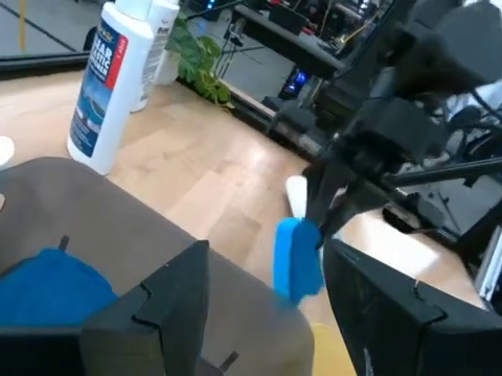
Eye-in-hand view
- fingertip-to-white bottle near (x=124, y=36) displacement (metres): left: 0.10, then up: 0.08, then forward: 0.20
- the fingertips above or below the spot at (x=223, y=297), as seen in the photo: above
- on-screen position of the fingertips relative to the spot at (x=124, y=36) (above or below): below
